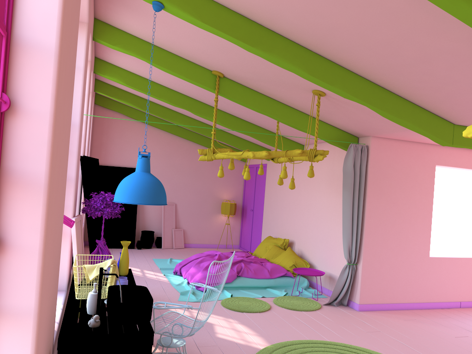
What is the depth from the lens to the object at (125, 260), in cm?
469.6
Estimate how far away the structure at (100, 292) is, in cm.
328.5
